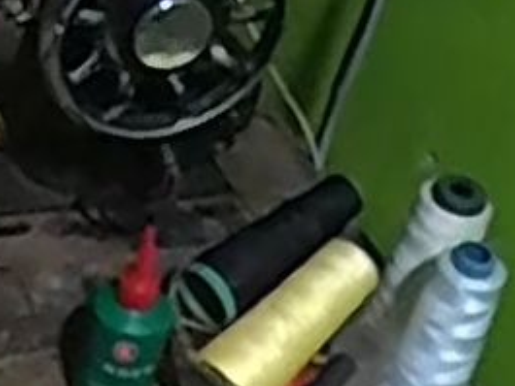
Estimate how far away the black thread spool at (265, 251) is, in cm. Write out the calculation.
Edges: (180, 317), (349, 179)
Real size ≈ 12.0 cm
Size in pixels = sqrt((349 - 180)^2 + (317 - 179)^2) = 218 px
Focal length ≈ 1410 px
Depth = focal length * real size / size in pixels = 1410 * 12.0 / 218 = 77.6 cm
